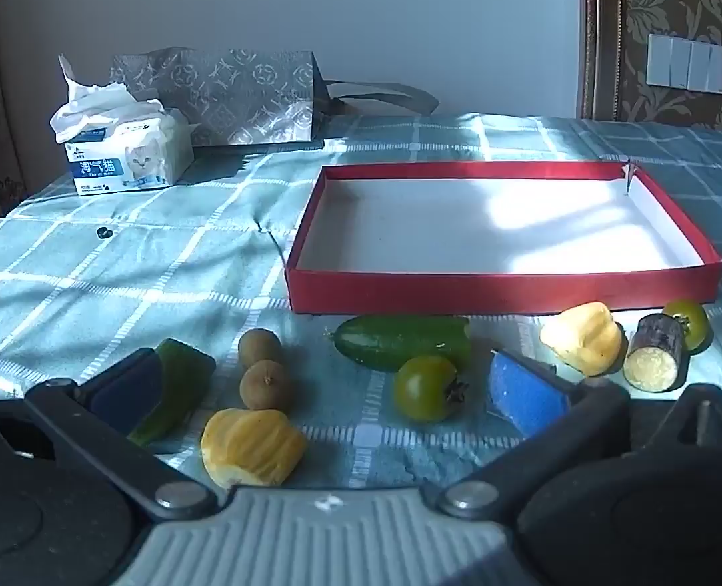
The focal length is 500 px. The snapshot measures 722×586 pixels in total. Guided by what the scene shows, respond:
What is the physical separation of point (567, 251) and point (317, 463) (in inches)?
10.18

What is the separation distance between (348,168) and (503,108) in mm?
506

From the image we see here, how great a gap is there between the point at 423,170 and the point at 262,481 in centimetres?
33.6

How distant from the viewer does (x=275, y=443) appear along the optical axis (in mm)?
215

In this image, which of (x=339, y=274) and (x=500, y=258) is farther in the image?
(x=500, y=258)

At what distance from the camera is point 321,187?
0.438 metres

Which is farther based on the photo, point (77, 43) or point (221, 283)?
point (77, 43)

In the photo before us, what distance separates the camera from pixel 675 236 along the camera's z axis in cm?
35.5

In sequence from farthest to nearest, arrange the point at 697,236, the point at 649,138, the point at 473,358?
the point at 649,138 → the point at 697,236 → the point at 473,358

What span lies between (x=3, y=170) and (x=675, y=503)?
130.5 cm

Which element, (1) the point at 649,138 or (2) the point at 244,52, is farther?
(1) the point at 649,138

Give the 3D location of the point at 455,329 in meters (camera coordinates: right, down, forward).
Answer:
(0.050, 0.020, 0.263)

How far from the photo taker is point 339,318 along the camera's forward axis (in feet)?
1.050

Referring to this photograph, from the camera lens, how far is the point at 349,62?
0.817 m

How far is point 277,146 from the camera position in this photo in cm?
60.7

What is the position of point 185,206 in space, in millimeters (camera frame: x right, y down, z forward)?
(-176, -84, 472)

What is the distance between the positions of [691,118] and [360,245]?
0.731 m

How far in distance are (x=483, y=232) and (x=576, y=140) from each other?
0.315 metres

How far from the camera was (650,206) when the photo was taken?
0.398 meters

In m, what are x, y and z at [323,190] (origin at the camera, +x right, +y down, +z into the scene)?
(-0.034, -0.093, 0.445)

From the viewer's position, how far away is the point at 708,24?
0.613 meters

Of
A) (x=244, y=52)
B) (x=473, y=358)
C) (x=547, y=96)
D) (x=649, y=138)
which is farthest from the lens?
(x=547, y=96)

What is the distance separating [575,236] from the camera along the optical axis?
0.386 metres
